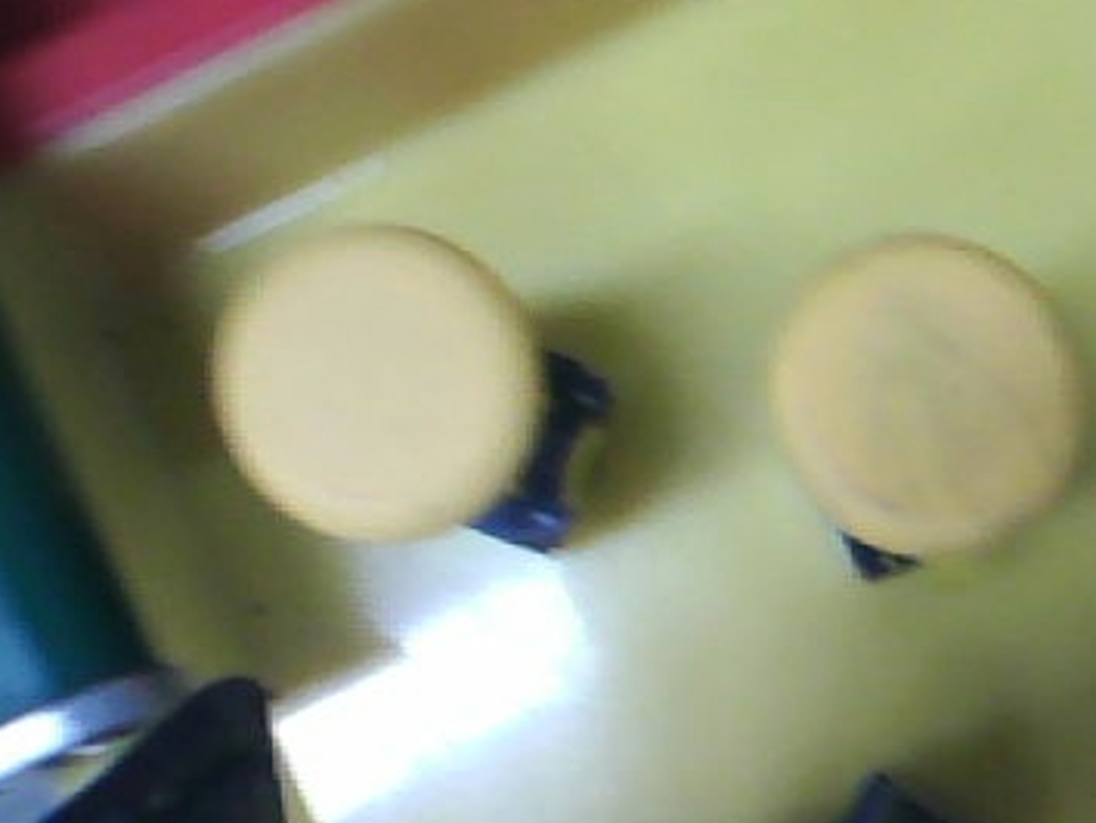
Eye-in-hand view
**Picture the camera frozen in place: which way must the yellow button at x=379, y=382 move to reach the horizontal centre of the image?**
Right.

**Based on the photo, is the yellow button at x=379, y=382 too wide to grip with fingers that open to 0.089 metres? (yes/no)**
No.

